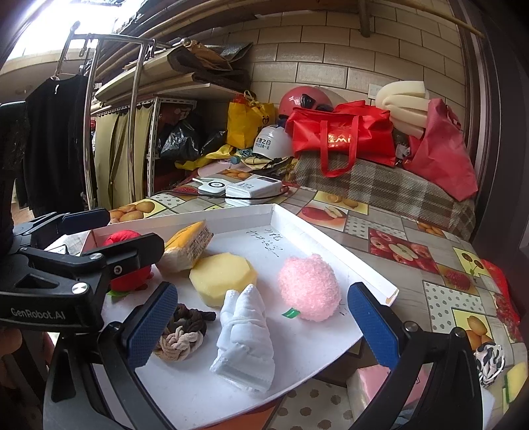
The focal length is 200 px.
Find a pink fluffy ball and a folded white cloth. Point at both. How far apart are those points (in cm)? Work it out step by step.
Pink fluffy ball: pixel (309, 291), depth ~ 17.5 cm
Folded white cloth: pixel (246, 341), depth ~ 12.1 cm
Gap across the image ~ 5.6 cm
Depth gap = 17.5 - 12.1 = 5.4 cm
Total distance = sqrt(gap across the image**2 + depth gap**2) = sqrt(5.6**2 + 5.4**2) = 7.8 cm
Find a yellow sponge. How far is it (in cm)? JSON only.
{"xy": [222, 275], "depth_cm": 19.4}
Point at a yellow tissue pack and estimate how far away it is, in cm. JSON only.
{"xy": [190, 243], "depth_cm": 21.1}
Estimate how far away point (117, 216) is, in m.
0.312
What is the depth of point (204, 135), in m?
0.995
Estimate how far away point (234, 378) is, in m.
0.107
